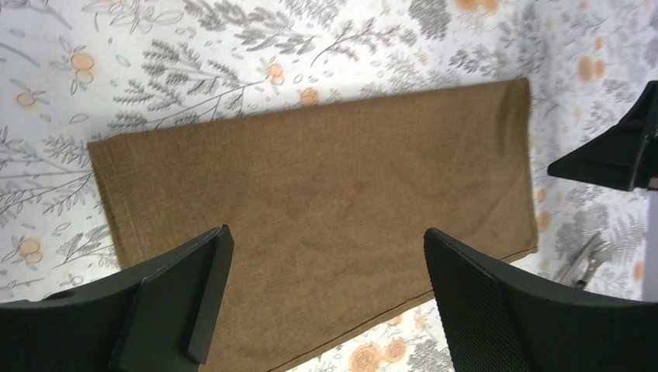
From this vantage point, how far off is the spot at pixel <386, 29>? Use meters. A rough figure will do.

0.34 m

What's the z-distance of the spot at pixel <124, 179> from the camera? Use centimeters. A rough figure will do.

24 cm

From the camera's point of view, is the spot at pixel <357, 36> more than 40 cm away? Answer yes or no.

No

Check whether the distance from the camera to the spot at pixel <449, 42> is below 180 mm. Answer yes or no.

No

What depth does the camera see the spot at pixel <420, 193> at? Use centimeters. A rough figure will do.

37 cm

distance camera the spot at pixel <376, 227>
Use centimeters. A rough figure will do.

35 cm

